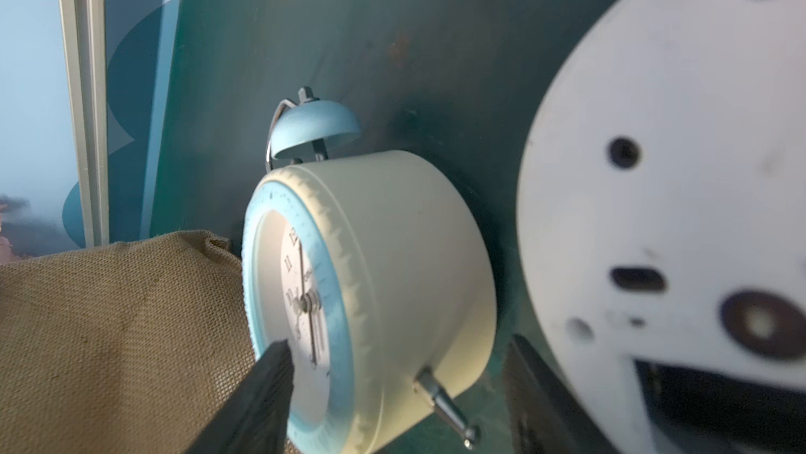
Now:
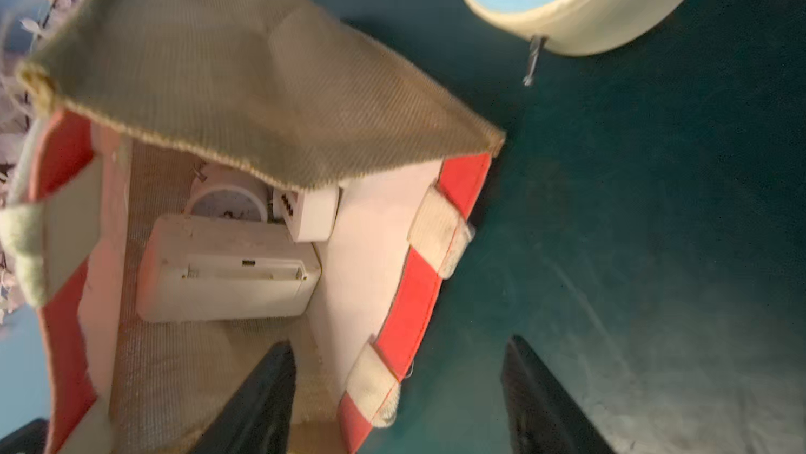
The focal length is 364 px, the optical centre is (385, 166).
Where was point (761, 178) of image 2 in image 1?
out of view
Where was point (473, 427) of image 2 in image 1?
out of view
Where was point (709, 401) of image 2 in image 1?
out of view
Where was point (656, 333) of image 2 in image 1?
out of view
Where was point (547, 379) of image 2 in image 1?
on the gripper
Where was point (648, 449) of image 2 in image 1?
out of view
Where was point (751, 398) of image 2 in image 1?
out of view
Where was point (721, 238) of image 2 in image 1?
out of view
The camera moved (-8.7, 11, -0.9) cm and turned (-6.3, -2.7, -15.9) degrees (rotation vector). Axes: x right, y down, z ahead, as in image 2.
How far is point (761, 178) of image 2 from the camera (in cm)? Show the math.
Match in image 1: out of view, so can't triangulate
Depth by eye ≈ 12.1 cm
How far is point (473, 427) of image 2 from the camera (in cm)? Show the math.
Match in image 1: out of view, so can't triangulate
Depth by eye ≈ 20.6 cm
